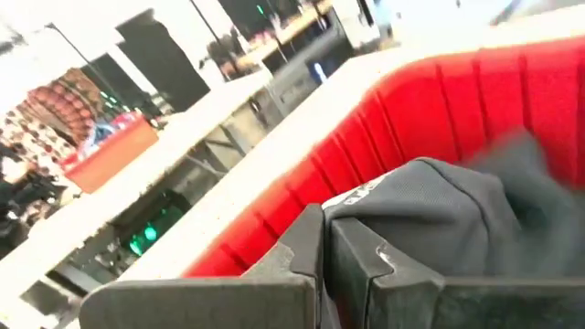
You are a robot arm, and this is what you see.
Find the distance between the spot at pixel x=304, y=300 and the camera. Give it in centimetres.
3.6
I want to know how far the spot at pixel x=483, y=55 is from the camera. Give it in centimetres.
24.1
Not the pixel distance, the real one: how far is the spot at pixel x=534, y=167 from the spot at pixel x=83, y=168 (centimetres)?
162.5
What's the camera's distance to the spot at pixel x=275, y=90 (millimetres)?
2454
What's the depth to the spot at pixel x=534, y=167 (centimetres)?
22.1
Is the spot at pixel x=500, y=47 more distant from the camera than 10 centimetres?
Yes.
